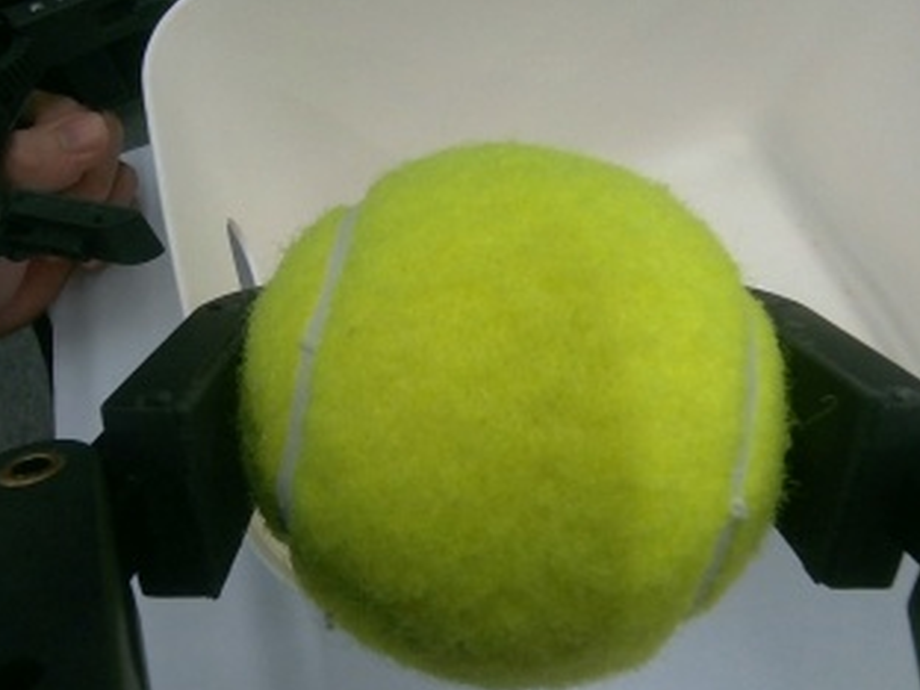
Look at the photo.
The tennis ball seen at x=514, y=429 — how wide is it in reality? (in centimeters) Roughly 5.8 cm.
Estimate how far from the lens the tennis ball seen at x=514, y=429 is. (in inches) Roughly 2.5 in.
